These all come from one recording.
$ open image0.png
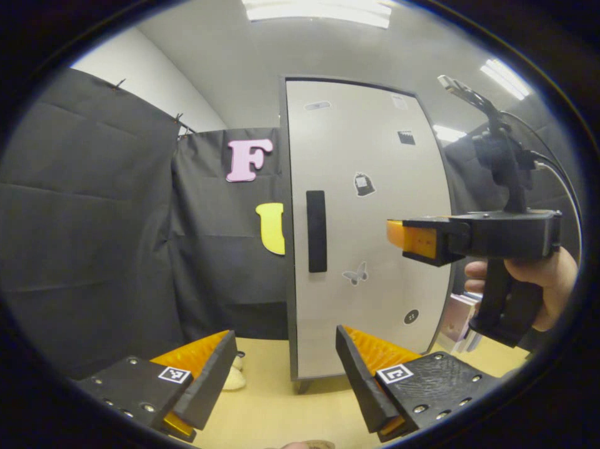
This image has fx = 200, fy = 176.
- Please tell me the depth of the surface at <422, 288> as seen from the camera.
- 365 mm
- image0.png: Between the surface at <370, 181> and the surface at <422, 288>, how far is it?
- 289 mm
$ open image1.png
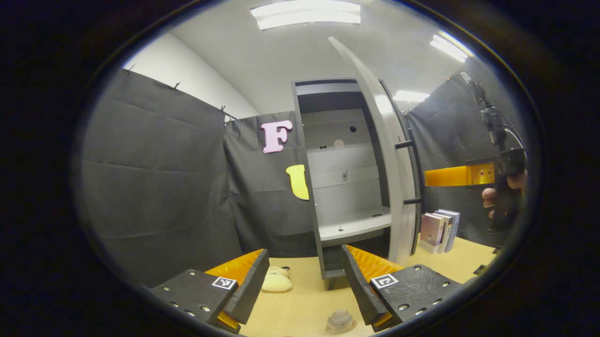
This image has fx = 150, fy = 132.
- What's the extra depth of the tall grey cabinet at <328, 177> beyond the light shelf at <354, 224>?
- 221 mm
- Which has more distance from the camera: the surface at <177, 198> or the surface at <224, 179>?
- the surface at <224, 179>
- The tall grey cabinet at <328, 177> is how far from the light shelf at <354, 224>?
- 306 mm
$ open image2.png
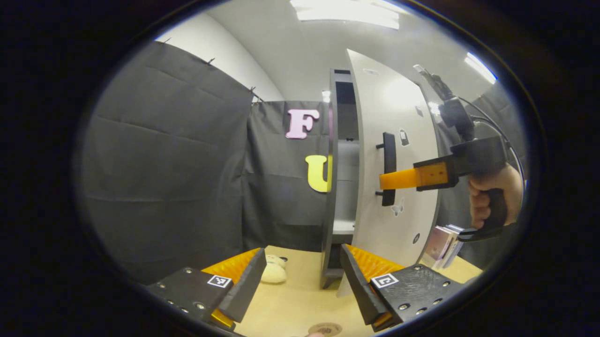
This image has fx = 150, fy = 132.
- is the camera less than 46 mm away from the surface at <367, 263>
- nope
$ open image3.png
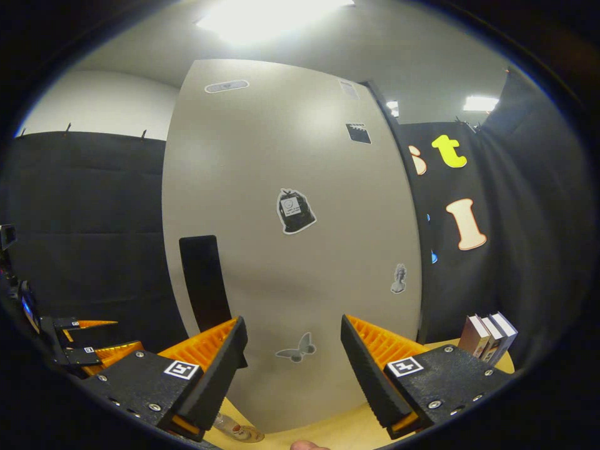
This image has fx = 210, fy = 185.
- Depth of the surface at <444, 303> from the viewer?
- 667 mm
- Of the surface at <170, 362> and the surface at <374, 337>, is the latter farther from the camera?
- yep
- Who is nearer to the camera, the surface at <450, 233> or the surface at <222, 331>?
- the surface at <222, 331>
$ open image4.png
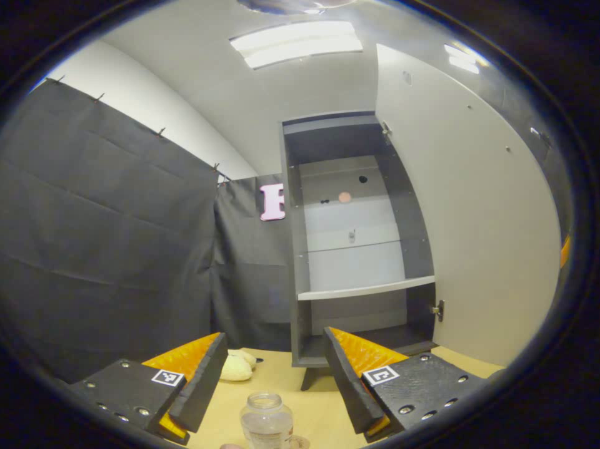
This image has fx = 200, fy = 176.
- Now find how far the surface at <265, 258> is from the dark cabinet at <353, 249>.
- 607 mm
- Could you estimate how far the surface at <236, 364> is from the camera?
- 456 mm
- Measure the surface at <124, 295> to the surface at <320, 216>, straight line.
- 981 mm
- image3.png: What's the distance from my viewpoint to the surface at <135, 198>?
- 552 mm
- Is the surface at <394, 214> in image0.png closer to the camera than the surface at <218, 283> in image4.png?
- yep
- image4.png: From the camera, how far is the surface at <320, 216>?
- 830 mm
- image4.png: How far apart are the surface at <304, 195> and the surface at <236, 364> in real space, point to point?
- 796 mm
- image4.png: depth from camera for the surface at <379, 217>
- 781 mm
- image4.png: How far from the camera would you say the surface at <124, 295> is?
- 582 mm
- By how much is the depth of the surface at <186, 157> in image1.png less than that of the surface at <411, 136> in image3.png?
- 298 mm
